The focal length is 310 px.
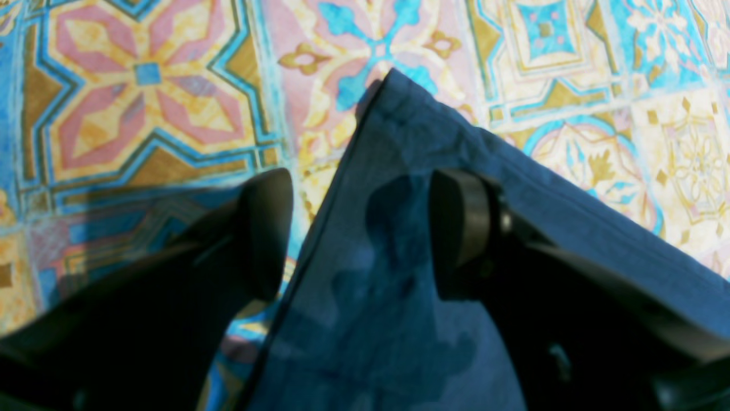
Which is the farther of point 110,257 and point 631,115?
point 631,115

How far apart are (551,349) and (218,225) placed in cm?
8.0

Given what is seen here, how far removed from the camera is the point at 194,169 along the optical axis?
112mm

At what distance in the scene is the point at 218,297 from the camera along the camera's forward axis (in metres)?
0.075

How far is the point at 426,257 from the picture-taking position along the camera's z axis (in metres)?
0.127

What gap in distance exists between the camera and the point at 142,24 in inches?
4.48

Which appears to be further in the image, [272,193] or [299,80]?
[299,80]

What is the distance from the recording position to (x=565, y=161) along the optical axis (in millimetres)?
149

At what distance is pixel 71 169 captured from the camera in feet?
0.342

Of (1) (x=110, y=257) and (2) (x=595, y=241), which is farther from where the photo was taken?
(2) (x=595, y=241)

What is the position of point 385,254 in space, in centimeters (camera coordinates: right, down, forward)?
(0.6, 1.8, 12.3)

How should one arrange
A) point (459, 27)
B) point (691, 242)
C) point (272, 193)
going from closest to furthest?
point (272, 193)
point (459, 27)
point (691, 242)

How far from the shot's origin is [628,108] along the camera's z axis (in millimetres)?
161

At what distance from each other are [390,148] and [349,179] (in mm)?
22

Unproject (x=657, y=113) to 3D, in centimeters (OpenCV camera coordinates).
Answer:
(15.5, -5.2, 16.5)

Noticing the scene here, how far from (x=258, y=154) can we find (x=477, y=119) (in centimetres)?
9.6

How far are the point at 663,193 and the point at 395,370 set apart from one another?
16.7 centimetres

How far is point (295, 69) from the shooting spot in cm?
12.4

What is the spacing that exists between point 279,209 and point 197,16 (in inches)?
3.39

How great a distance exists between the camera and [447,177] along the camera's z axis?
0.090 meters

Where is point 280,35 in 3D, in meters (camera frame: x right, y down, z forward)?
(-0.036, -0.070, 0.124)

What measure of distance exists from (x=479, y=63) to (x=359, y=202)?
0.087m

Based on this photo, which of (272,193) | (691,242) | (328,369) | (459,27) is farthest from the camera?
(691,242)
